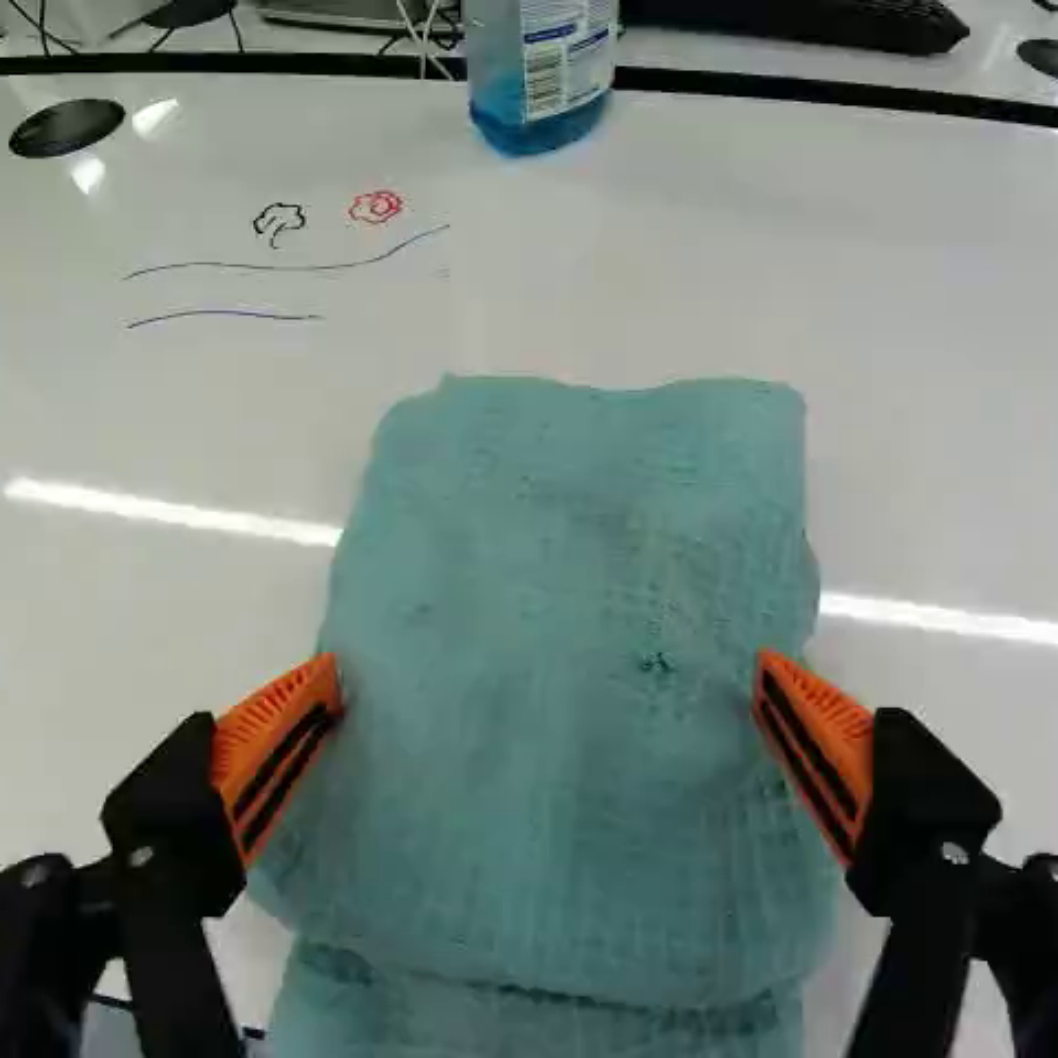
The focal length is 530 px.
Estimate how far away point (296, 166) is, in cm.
37.3
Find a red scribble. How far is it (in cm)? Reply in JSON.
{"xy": [375, 208], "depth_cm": 34.9}
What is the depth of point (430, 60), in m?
0.44
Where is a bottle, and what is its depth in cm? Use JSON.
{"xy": [536, 54], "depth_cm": 32.5}
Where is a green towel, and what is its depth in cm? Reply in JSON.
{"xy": [547, 805], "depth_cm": 15.4}
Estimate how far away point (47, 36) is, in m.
0.46
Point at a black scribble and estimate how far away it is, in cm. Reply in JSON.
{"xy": [439, 230], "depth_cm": 33.8}
